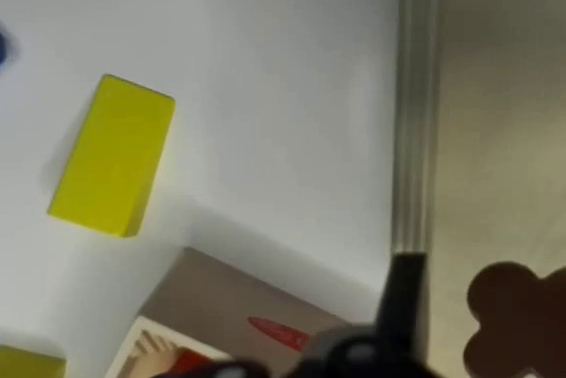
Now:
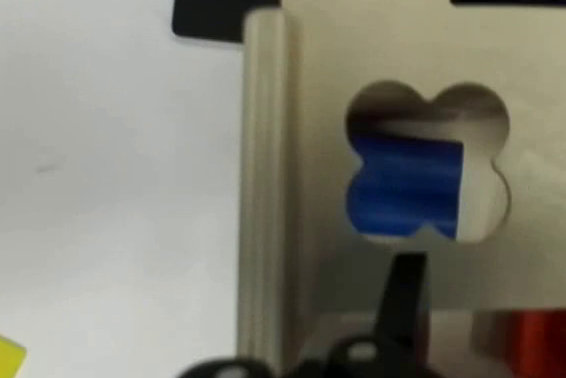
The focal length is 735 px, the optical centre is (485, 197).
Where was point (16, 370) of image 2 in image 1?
[170, 117]
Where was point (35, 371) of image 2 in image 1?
[188, 118]
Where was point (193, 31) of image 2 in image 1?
out of view
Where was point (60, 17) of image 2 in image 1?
out of view
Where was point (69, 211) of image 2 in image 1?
out of view
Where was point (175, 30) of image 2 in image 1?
out of view
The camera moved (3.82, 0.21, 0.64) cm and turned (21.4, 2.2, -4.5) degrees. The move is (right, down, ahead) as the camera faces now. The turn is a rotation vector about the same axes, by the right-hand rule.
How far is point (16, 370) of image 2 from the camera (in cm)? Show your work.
In image 1: (170, 117)
Lens distortion: small
With the camera's turn undone = (170, 117) rotated by (-21.4, -2.2, 4.5) degrees = (124, 370)
Parallax in x = 124 − 16 = 108 px
Pixels from centre = 124 − 485 = -361 px
Depth = (focal length × move right − pixels from centre × move ahead) / parallax = (735 × 3.82 − (-361) × 0.64) / 108 = (2807.7 − (-231.04)) / 108 = 3038.74 / 108 = 28.1 cm
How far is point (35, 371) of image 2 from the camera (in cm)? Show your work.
In image 1: (188, 118)
Lens distortion: small
With the camera's turn undone = (188, 118) rotated by (-21.4, -2.2, 4.5) degrees = (143, 373)
Parallax in x = 143 − 35 = 108 px
Pixels from centre = 143 − 485 = -342 px
Depth = (focal length × move right − pixels from centre × move ahead) / parallax = (735 × 3.82 − (-342) × 0.64) / 108 = (2807.7 − (-218.88)) / 108 = 3026.58 / 108 = 28.0 cm
